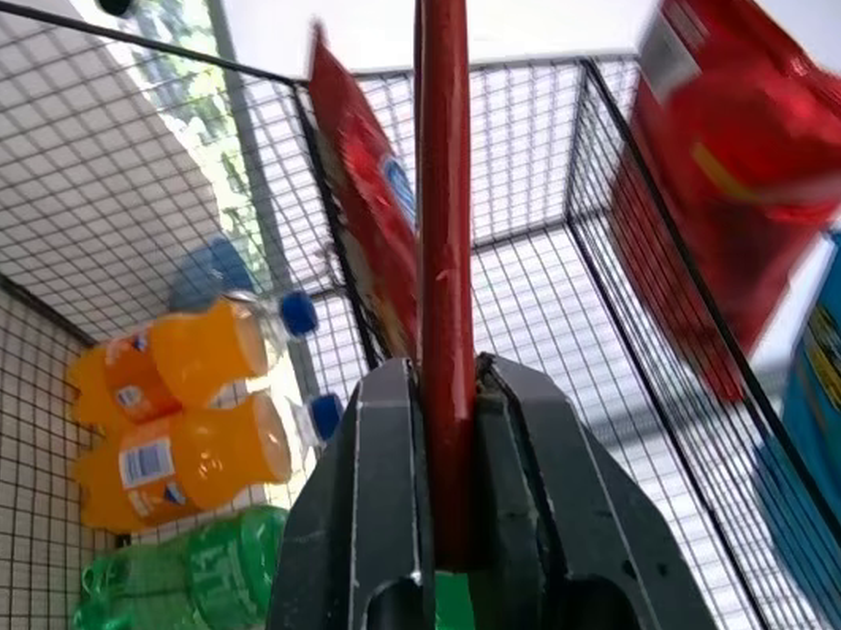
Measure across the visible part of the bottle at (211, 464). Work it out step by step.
Actual span ≈ 5.6 cm
Opposite edges: (196, 410), (223, 504)
Span in pixels = √((223 − 196)² + (504 − 410)²) = 98 px
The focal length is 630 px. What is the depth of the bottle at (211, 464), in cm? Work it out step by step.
Depth = focal length × actual span / span in pixels = 630 × 5.6 / 98 = 36.0 cm
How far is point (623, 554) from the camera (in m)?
0.060
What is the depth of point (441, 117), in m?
0.083
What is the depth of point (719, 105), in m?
0.265
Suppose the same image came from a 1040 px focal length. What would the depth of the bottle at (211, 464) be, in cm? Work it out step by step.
Depth = focal length × actual span / span in pixels = 1040 × 5.6 / 98 = 59.4 cm
